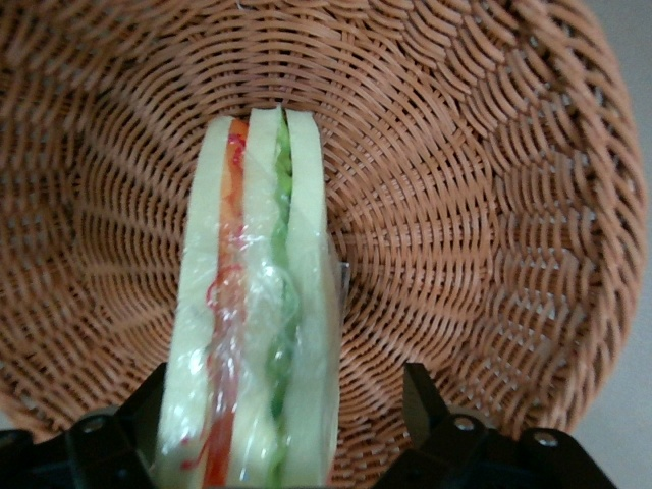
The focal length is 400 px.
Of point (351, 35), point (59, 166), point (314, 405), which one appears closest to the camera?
point (314, 405)

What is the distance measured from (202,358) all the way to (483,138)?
0.474 feet

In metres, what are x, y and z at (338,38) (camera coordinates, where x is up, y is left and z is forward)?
(0.090, -0.004, 0.167)

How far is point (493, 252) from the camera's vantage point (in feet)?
0.621

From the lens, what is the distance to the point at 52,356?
0.669 ft

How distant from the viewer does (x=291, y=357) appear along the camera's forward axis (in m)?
0.119

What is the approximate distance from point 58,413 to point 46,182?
0.380 ft

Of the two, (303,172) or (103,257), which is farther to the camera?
(103,257)

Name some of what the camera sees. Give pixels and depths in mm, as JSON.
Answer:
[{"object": "basket", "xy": [488, 205], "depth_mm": 184}, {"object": "sandwich", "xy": [255, 307], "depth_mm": 121}]

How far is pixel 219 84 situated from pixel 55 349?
0.523ft

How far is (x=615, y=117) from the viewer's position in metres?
0.132

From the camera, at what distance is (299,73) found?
175 mm

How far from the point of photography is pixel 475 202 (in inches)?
7.36

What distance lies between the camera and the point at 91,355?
211 mm

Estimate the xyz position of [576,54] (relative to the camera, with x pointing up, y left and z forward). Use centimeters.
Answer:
(6.5, -8.2, 13.1)

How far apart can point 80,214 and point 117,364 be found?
83mm

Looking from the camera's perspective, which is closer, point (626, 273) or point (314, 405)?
point (314, 405)

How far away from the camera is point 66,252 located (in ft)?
0.679
